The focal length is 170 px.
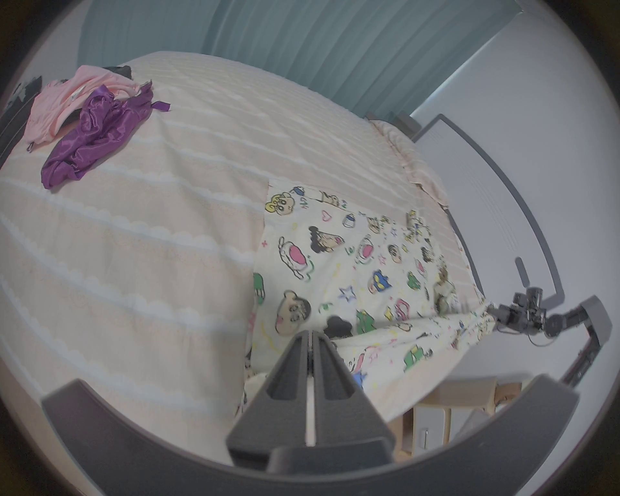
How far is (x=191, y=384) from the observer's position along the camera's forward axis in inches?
4.08

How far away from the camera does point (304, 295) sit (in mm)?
191

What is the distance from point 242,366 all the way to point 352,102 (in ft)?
5.701

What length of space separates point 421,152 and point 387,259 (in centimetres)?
128.1

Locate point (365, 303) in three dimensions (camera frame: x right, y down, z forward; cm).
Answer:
(8.2, 8.0, 22.7)

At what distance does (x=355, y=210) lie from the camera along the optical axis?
1.091 ft

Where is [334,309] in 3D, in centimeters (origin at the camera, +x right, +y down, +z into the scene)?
(3.2, 7.6, 19.8)

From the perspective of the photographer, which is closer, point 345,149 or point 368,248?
point 368,248

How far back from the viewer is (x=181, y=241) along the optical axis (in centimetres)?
15.6

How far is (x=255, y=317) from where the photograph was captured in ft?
0.494

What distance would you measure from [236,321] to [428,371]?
367 mm

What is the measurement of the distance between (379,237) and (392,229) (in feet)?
0.258

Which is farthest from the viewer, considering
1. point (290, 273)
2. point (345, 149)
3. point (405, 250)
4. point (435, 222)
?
point (435, 222)

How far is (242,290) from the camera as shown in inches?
6.58

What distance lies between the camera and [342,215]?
1.008 feet

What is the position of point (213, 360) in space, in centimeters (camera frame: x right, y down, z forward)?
(-8.8, 10.5, 12.4)

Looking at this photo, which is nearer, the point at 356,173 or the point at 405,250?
the point at 405,250

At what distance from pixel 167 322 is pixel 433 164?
4.895ft

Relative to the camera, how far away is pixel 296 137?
37.6cm

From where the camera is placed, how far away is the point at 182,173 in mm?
190

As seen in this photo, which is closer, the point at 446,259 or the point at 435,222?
the point at 446,259

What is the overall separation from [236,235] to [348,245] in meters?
0.172

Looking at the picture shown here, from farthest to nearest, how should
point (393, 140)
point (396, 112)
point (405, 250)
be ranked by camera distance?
point (396, 112)
point (393, 140)
point (405, 250)
